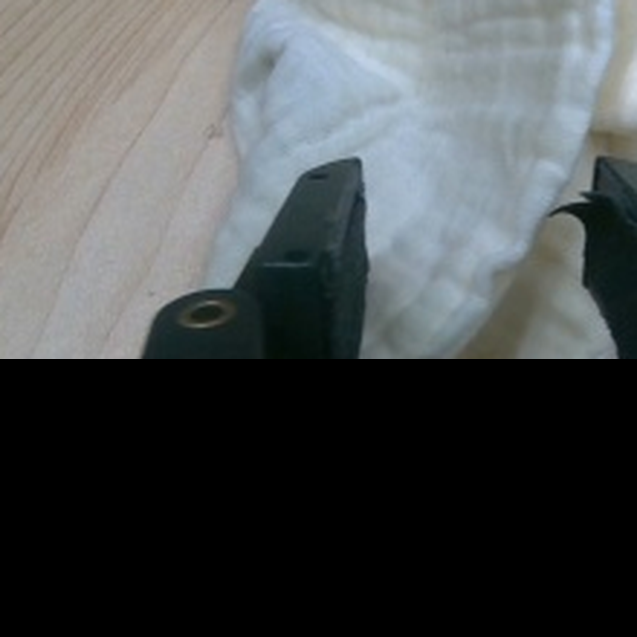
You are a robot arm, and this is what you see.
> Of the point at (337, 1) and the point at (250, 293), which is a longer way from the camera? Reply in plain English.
The point at (337, 1) is further away.
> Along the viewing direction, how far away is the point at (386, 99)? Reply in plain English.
The camera is 13.5 centimetres from the point at (386, 99).
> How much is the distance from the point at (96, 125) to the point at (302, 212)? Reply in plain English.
~9.0 centimetres
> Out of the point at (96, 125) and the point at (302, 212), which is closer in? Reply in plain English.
The point at (302, 212) is nearer.
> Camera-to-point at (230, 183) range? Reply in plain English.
15.0 centimetres or so.
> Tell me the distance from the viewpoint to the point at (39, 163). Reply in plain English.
About 15.7 centimetres from the camera.
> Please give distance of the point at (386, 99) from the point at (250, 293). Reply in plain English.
The distance is about 7.1 centimetres.
